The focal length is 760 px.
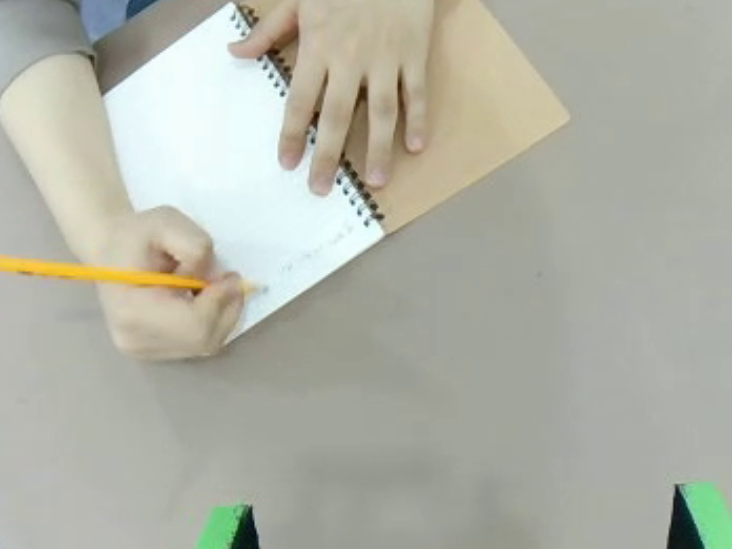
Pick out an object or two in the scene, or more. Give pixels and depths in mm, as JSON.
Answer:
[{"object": "spiral notebook", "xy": [202, 152], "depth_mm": 498}, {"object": "yellow pencil", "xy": [83, 274], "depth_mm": 402}]

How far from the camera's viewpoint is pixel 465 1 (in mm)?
485

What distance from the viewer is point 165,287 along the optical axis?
1.374ft

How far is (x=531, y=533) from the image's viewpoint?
415 millimetres

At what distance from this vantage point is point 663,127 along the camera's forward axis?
0.442m

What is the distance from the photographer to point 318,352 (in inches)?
18.18

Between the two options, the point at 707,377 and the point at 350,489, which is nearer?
the point at 707,377

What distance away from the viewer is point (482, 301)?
1.463 ft

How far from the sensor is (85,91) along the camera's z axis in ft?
1.612

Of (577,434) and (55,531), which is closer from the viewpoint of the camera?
(577,434)

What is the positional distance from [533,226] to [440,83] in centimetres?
11.1

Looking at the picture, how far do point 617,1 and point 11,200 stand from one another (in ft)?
1.501

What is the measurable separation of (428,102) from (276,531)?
284 mm

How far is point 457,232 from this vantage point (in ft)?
1.500

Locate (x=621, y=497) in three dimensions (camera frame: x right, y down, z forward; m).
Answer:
(0.146, 0.128, 0.408)

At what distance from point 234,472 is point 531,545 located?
18.5cm

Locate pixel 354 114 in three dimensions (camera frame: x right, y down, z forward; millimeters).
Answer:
(-8, -102, 478)

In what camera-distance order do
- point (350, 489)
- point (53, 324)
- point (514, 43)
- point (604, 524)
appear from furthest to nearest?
point (53, 324)
point (514, 43)
point (350, 489)
point (604, 524)
